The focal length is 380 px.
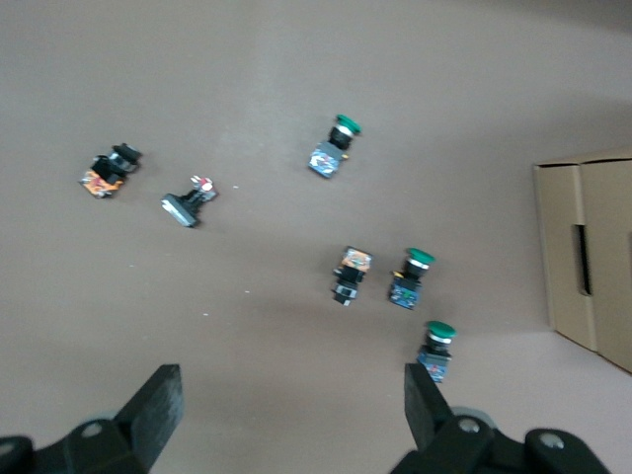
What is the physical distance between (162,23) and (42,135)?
0.217m

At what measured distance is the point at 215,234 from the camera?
0.524 m

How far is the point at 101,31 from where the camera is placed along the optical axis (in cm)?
48.8

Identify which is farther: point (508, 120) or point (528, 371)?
point (528, 371)

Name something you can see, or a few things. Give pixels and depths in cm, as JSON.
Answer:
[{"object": "green-capped buttons", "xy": [421, 267], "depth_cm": 51.2}]

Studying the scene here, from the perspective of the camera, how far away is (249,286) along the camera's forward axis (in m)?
0.534

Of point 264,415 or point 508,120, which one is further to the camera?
point 264,415

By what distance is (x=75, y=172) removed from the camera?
50.9 cm

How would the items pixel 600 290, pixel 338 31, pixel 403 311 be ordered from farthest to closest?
pixel 403 311, pixel 338 31, pixel 600 290

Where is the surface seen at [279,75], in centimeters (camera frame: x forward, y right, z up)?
(50.1, -5.1, 21.4)

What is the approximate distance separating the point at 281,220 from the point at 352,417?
1.009 ft

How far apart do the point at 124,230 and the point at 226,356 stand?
0.226 meters

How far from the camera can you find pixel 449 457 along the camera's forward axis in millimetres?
92

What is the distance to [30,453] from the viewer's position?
0.102 m

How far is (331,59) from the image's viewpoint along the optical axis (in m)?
0.500

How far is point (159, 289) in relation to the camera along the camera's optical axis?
0.532 metres

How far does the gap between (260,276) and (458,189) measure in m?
0.299

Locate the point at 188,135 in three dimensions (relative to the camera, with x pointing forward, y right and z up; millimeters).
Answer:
(507, -174, 137)
